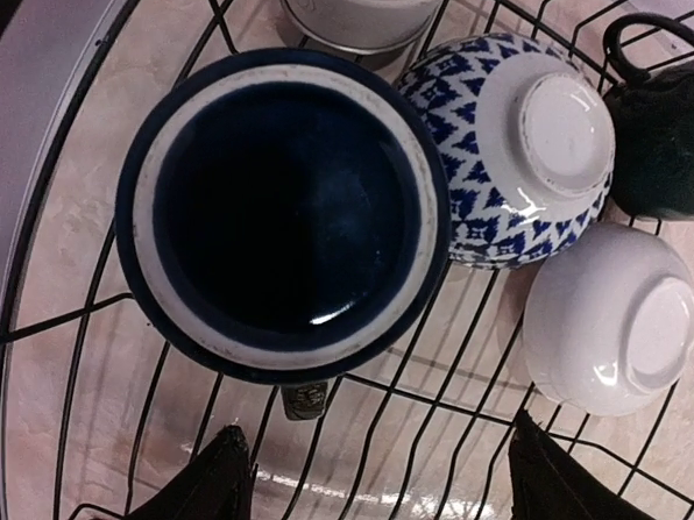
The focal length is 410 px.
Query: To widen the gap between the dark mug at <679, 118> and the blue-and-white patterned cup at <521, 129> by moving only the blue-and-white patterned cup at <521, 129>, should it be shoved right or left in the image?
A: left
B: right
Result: A
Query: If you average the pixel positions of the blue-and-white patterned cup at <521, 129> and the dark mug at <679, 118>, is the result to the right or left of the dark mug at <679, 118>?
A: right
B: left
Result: B
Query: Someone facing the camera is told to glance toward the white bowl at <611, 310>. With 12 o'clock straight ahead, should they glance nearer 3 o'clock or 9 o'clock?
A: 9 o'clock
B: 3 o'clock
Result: A
